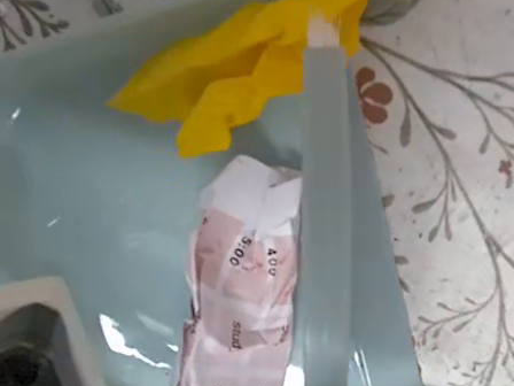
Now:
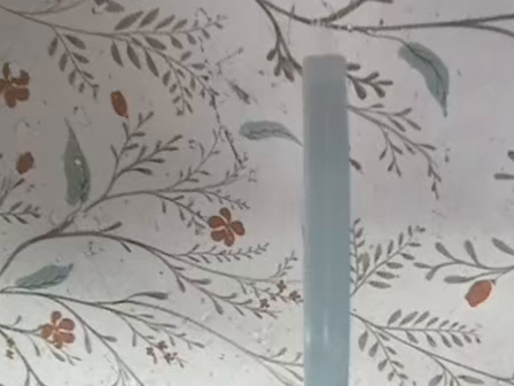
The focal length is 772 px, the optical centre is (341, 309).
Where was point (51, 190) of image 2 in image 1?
out of view
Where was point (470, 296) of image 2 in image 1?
out of view
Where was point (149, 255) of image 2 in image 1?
out of view
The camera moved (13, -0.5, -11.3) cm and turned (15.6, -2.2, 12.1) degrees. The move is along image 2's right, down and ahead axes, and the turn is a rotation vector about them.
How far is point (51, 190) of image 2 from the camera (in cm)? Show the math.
In image 1: out of view, so can't triangulate
Estimated depth ≈ 32.0 cm
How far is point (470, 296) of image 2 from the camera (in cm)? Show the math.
In image 1: out of view, so can't triangulate
Estimated depth ≈ 29.0 cm
